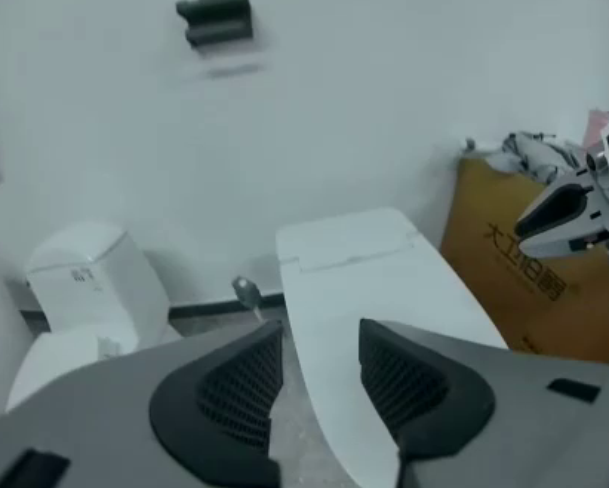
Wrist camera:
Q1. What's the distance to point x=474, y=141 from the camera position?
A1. 23.8 in.

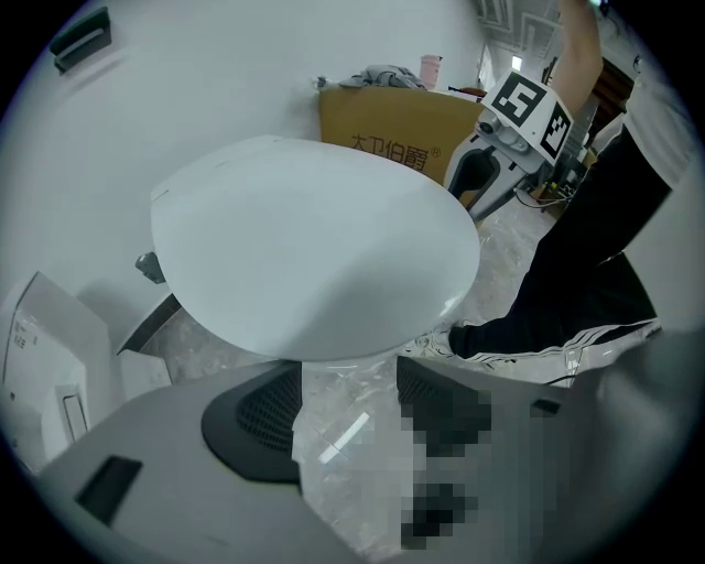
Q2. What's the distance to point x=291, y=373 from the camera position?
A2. 2.9 in.

